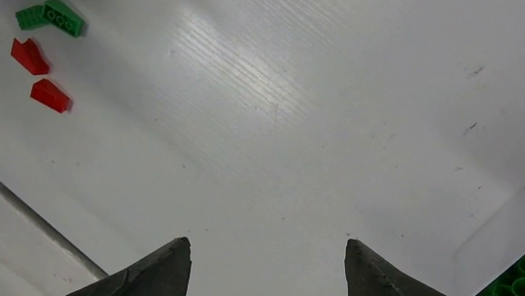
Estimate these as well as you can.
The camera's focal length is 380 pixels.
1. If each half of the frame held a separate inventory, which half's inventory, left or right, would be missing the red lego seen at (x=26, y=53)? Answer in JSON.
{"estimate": "right"}
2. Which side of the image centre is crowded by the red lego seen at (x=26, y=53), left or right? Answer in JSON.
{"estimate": "left"}
